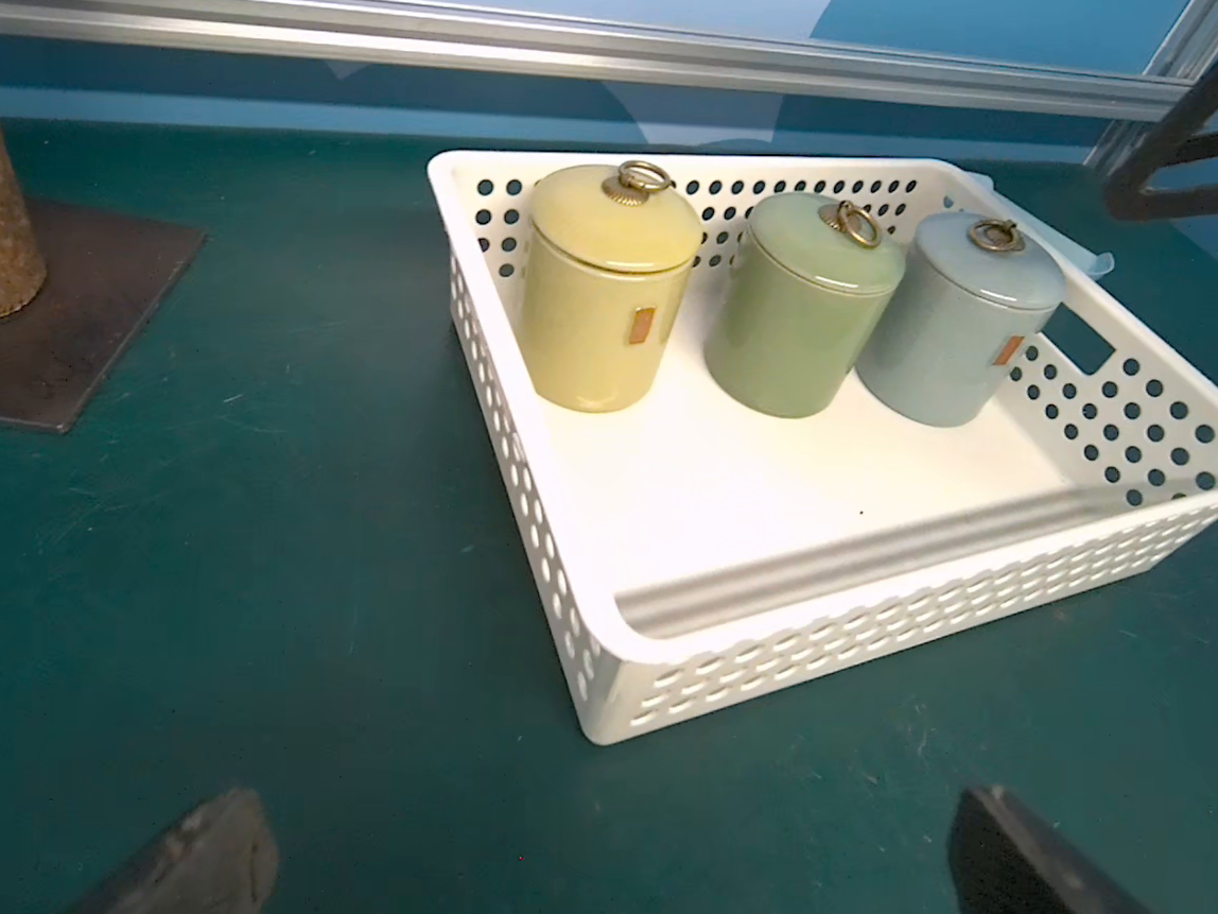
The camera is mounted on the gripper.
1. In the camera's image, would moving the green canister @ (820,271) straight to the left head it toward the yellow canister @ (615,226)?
yes
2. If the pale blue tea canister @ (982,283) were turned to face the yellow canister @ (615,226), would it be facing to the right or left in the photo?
left
